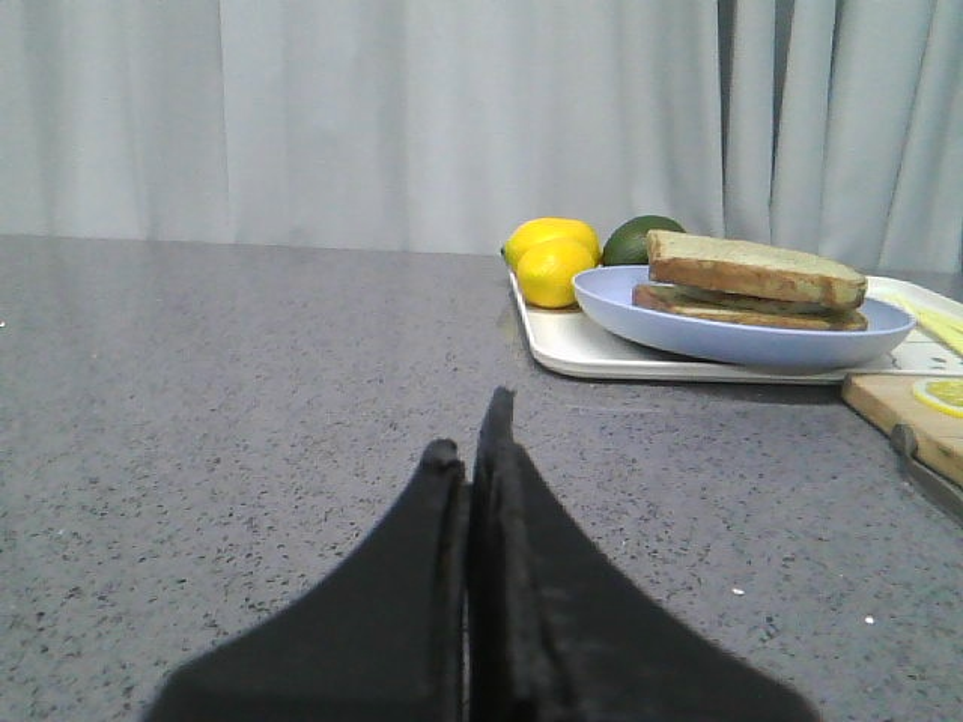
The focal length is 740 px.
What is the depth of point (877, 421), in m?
0.407
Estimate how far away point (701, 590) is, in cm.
27.0
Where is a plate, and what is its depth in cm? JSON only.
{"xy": [823, 346], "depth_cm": 42.0}
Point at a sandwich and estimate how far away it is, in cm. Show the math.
Pixel: (716, 279)
Endpoints: (648, 270), (864, 298)
Span in the image = √((864 − 648)² + (298 − 270)²) = 218 px
Real span ≈ 13.8 cm
Distance from the camera = focal length × real span ÷ span in the image = 740 × 13.8 ÷ 218 = 46.8 cm
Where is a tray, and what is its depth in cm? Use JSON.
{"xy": [577, 337], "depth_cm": 53.4}
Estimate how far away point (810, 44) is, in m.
0.741
